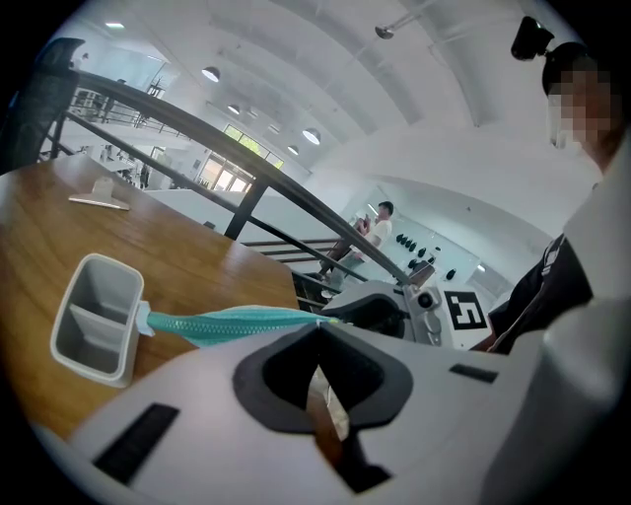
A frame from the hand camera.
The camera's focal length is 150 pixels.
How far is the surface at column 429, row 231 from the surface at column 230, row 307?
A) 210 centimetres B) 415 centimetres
B) 415 centimetres
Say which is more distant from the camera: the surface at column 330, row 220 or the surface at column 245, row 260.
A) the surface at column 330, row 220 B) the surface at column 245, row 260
A) the surface at column 330, row 220
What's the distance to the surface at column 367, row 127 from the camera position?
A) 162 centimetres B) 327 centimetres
B) 327 centimetres
